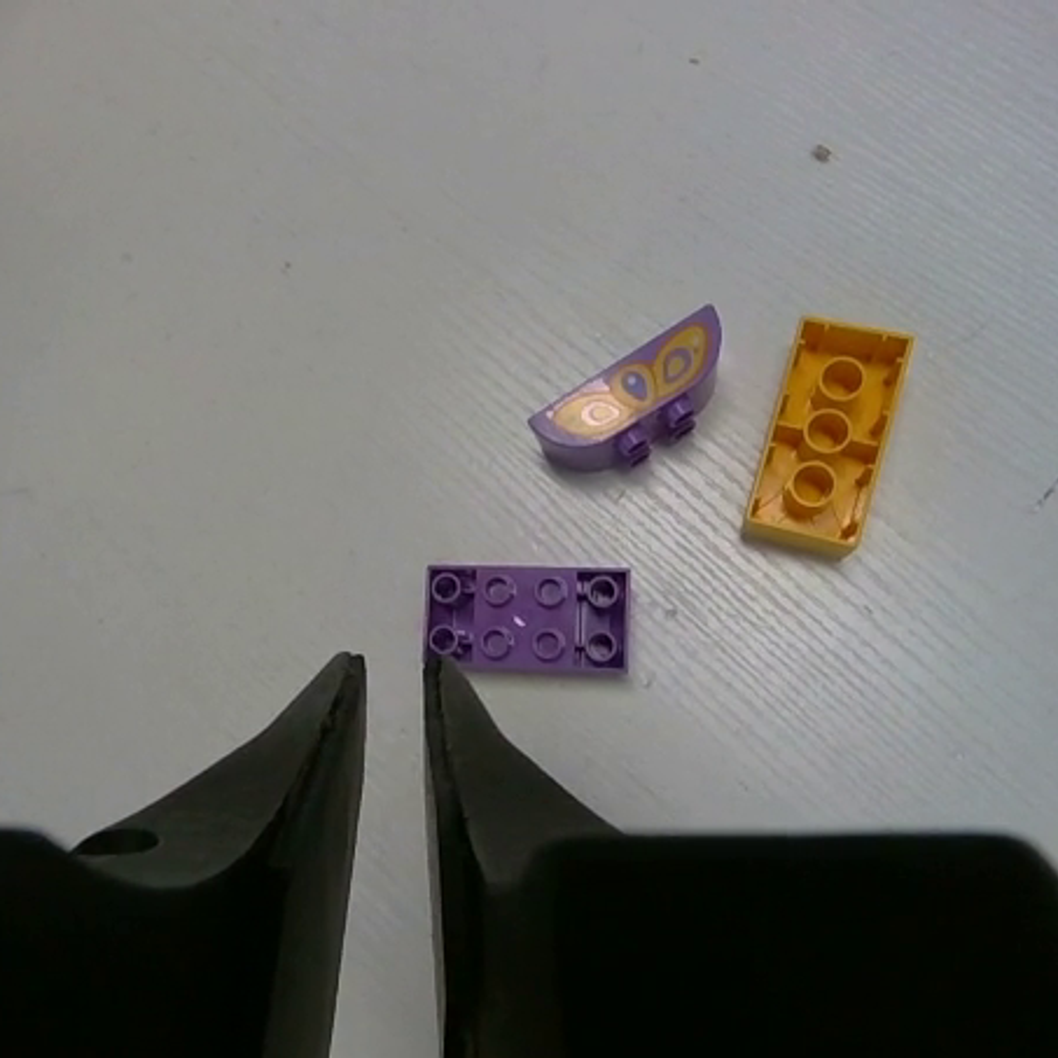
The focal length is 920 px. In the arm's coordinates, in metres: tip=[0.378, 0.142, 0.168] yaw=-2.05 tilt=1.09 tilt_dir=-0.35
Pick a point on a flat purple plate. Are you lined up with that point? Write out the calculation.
Flat purple plate: at (531, 617)
Spot straight below the gripper: (530, 712)
Gap right in the image ≈ 0.004 m
Gap up in the image ≈ 0.028 m
Image right, in the arm's axes = (cos(yaw), sin(yaw)) = (cos(-2.05), sin(-2.05)) = (-0.461, -0.887)
Image up, in the arm's axes = (-sin(yaw), cos(yaw)) = (0.887, -0.461)
Move = gap right × image right + gap up × image up = 0.004 × (-0.461, -0.887) + 0.028 × (0.887, -0.461) = (0.023, -0.016) m
New position = tip + move = (0.378, 0.142) + (0.023, -0.016) = (0.401, 0.126) m
Distance to move = √(0.023² + (-0.016)²) = 0.028 m
Lined up (within 0.02 m)? 0.028 ≥ 0.02, so no
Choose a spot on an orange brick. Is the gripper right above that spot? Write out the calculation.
Orange brick: at (830, 437)
Spot straight below the gripper: (530, 712)
Gap right in the image ≈ 0.094 m
Gap up in the image ≈ 0.081 m
Image right, in the arm's axes = (cos(yaw), sin(yaw)) = (cos(-2.05), sin(-2.05)) = (-0.461, -0.887)
Image up, in the arm's axes = (-sin(yaw), cos(yaw)) = (0.887, -0.461)
Move = gap right × image right + gap up × image up = 0.094 × (-0.461, -0.887) + 0.081 × (0.887, -0.461) = (0.029, -0.121) m
New position = tip + move = (0.378, 0.142) + (0.029, -0.121) = (0.407, 0.021) m
Distance to move = √(0.029² + (-0.121)²) = 0.124 m
Lined up (within 0.02 m)? 0.124 ≥ 0.02, so no
